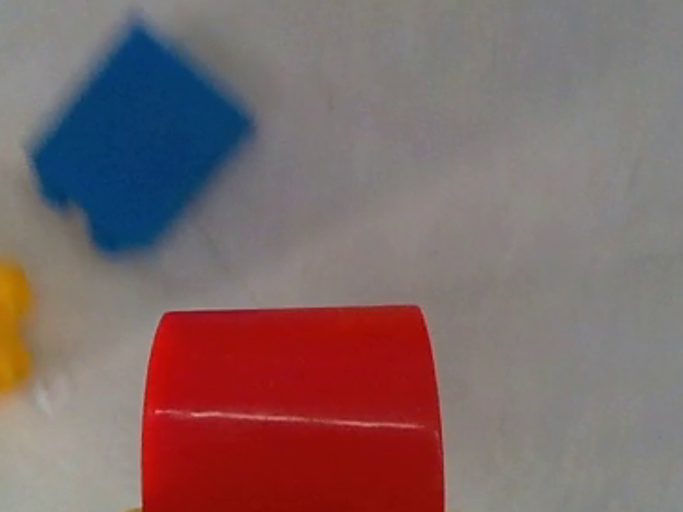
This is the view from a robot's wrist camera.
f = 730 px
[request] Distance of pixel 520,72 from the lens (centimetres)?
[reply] 15.6
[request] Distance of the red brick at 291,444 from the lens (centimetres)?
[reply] 7.2
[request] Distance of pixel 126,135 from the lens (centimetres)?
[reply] 14.6
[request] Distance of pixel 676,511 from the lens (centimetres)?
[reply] 15.1
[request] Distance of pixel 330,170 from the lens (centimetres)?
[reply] 15.8
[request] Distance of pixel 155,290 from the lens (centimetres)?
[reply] 16.1
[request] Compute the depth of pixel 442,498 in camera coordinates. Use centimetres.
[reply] 7.3
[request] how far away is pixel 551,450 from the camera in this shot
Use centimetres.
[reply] 15.4
